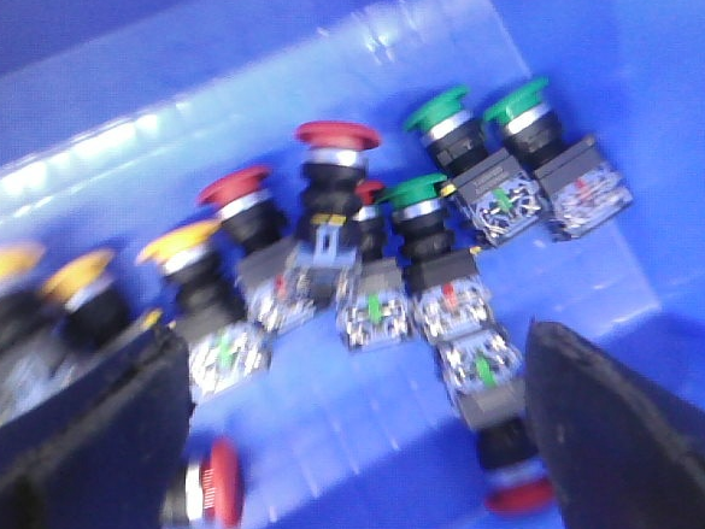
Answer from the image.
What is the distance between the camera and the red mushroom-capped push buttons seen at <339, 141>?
approximately 24.4cm
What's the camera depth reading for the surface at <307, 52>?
approximately 30.7cm
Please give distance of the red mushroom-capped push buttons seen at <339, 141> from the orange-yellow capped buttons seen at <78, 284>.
approximately 13.1cm
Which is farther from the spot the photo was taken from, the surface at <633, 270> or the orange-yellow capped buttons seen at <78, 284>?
the surface at <633, 270>
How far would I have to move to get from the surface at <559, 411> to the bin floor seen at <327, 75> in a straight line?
approximately 24.5cm
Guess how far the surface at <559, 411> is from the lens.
approximately 10.2cm
